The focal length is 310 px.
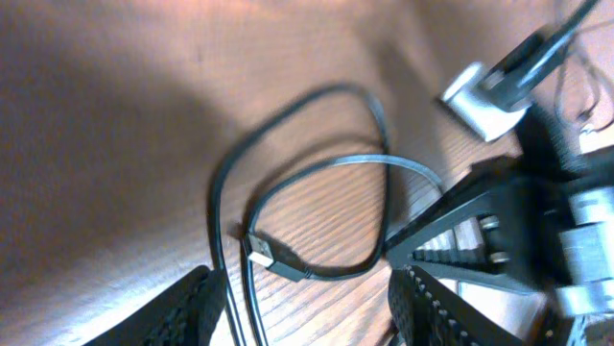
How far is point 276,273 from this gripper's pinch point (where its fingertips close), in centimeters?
6.4

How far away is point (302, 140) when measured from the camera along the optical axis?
0.174 meters

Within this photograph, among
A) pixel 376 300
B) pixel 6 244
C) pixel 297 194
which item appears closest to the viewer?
pixel 6 244

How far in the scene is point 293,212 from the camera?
16.7 centimetres

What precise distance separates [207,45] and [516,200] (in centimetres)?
17.6

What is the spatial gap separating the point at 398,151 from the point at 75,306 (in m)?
0.201

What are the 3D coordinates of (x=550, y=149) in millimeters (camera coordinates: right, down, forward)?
(126, -13, 161)

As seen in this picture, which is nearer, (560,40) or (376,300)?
(560,40)

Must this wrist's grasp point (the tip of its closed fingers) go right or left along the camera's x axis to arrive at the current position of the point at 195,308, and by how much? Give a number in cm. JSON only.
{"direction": "left", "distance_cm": 3.0}

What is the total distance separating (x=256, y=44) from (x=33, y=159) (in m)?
0.106

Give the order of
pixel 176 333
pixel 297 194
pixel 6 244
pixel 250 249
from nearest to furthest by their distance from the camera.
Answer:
pixel 176 333
pixel 6 244
pixel 250 249
pixel 297 194

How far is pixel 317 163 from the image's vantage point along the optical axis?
0.588 ft

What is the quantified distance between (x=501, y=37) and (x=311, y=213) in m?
0.359

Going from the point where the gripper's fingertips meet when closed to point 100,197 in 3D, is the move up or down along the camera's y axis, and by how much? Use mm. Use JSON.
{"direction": "up", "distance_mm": 25}

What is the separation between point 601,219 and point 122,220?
205 millimetres

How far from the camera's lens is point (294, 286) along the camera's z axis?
0.538 feet

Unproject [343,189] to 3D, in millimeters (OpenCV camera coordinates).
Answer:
(21, 10, 191)

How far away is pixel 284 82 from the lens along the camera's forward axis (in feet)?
0.555

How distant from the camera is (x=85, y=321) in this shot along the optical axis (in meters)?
0.108

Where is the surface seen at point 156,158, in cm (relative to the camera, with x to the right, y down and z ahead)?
(-6.2, -0.6, 12.7)

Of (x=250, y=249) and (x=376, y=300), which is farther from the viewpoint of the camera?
(x=376, y=300)

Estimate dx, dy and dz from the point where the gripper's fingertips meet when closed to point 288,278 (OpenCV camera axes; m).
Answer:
(-0.010, 0.020, 0.064)

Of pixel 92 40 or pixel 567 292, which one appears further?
pixel 567 292

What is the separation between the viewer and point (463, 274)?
0.614 ft

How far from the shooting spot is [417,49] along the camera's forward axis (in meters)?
0.255

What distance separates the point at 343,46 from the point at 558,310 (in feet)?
0.611

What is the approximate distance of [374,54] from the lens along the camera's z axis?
0.219m
